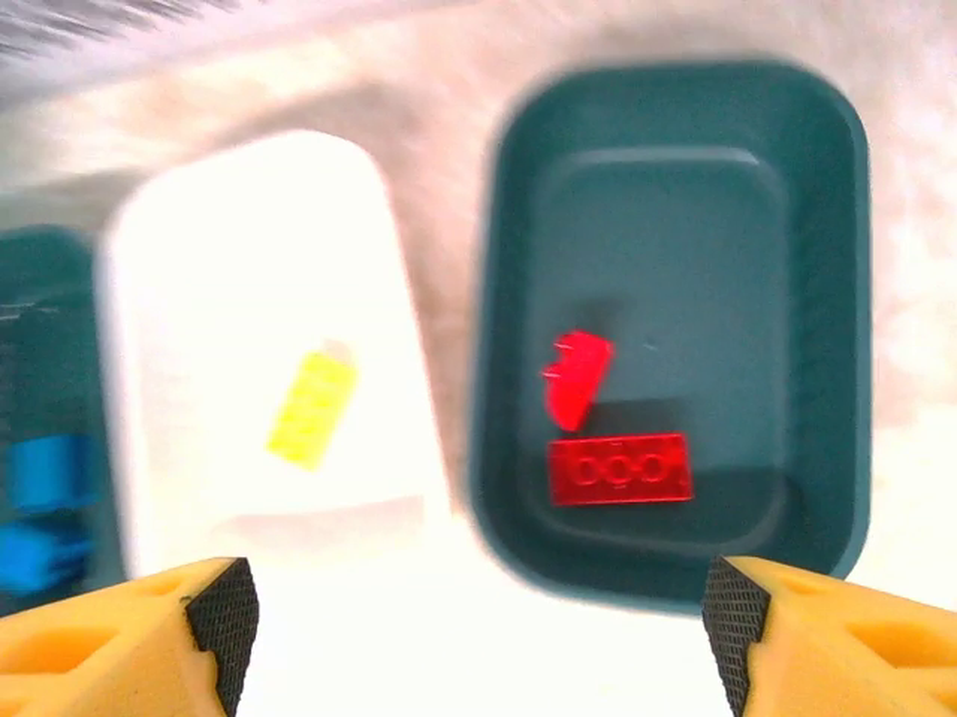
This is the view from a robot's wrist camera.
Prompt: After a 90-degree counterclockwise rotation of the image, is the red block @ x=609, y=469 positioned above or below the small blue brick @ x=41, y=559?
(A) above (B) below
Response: (A) above

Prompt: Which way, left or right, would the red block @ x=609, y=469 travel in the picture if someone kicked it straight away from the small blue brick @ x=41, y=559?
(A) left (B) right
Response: (B) right

